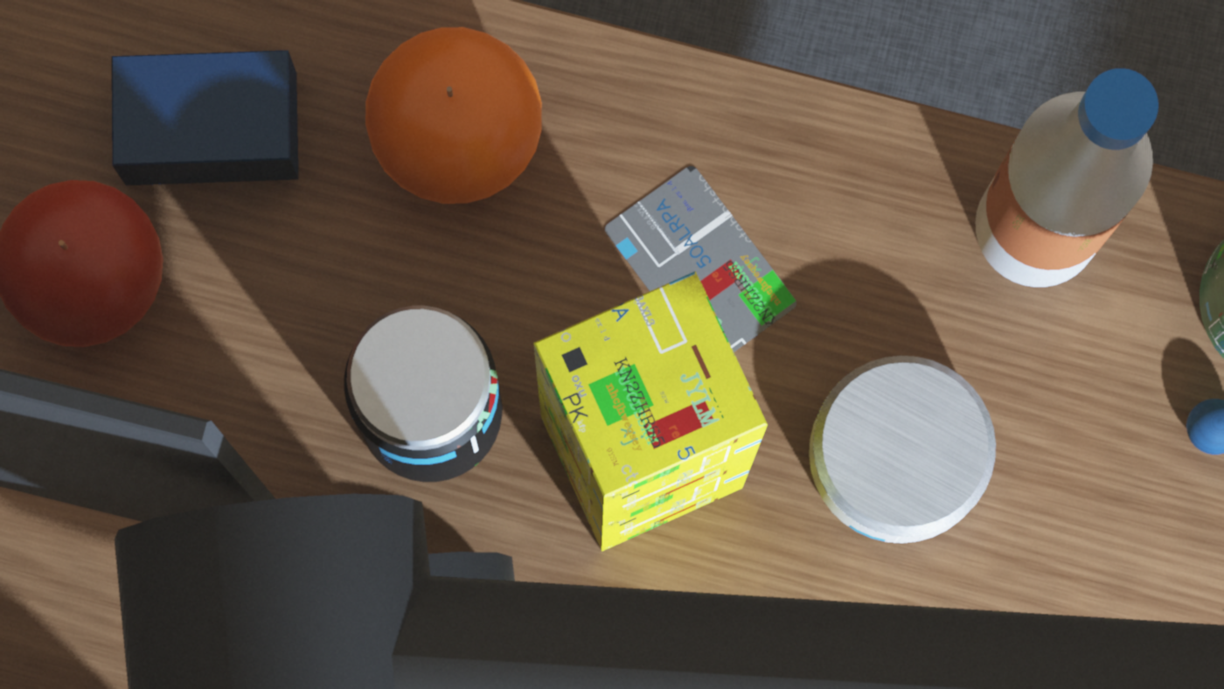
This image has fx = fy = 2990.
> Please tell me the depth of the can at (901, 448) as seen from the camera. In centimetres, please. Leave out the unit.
139
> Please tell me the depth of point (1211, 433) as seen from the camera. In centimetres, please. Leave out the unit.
140
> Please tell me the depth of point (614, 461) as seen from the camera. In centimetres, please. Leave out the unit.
121
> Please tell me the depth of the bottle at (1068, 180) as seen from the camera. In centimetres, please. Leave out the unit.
128
